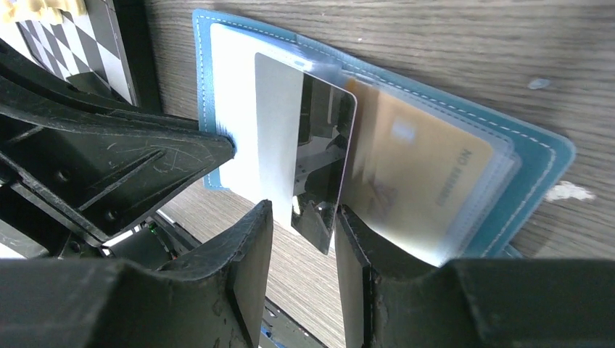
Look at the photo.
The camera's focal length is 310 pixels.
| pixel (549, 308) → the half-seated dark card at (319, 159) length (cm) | 10.8 |
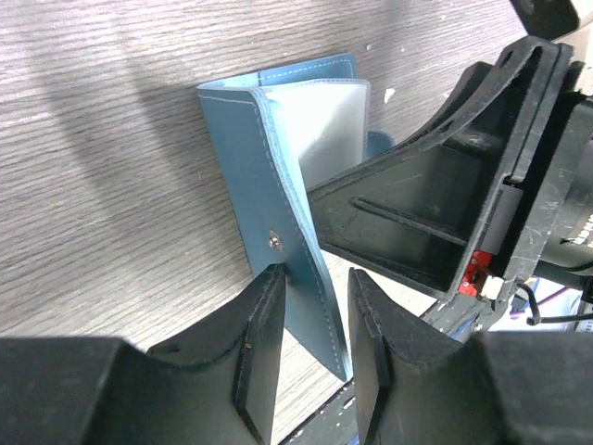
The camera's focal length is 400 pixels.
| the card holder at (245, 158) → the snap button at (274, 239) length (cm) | 3.2 |
